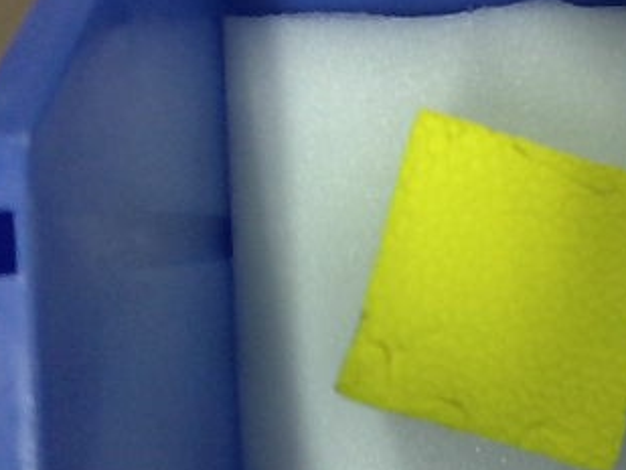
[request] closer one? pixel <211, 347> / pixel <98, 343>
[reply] Pretty sure it's pixel <98, 343>.
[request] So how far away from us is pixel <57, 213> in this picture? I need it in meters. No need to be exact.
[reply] Approximately 0.16 m.
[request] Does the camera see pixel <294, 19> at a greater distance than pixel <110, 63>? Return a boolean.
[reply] true
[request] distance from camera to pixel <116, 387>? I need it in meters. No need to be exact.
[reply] 0.18 m or so.
